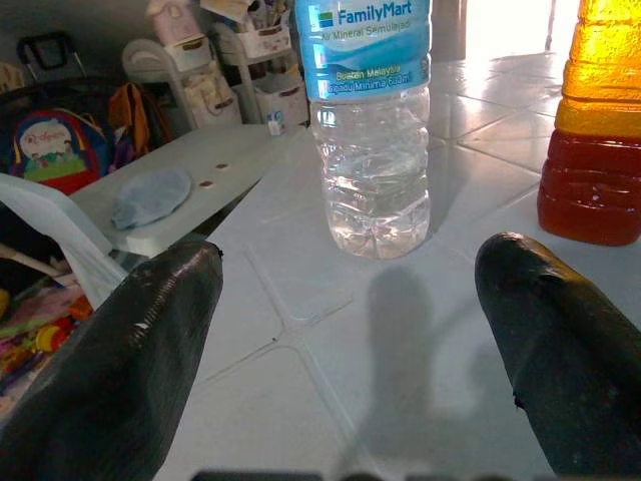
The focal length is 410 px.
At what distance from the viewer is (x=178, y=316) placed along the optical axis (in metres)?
0.07

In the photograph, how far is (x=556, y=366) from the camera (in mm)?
69

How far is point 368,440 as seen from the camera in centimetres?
15.2

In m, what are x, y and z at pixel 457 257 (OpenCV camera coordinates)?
(0.077, 0.010, 0.233)

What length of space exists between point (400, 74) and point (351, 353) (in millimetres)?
132

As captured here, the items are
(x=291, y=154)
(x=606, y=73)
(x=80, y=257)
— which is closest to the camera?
(x=606, y=73)

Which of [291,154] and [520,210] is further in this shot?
[291,154]

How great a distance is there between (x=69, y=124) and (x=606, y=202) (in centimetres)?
138.9

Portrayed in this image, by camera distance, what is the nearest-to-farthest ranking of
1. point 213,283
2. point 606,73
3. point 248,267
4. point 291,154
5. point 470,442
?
1. point 213,283
2. point 470,442
3. point 606,73
4. point 248,267
5. point 291,154

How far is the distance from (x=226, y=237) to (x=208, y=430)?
154mm

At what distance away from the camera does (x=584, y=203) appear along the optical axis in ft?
0.70

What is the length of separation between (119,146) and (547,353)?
1395mm

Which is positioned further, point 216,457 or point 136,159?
point 136,159

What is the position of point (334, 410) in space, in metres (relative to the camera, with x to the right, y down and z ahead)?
(0.005, 0.069, 0.163)

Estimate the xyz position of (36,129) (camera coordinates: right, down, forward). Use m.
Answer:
(-0.838, -0.321, 1.181)

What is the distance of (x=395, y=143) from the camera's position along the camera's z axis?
212 millimetres

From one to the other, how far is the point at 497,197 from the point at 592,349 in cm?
23.9

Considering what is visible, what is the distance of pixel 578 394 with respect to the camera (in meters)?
0.06

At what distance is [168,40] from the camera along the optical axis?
1336 mm

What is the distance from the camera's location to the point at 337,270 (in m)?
0.24

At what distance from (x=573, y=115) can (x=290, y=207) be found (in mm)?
194

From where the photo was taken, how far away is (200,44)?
4.581ft
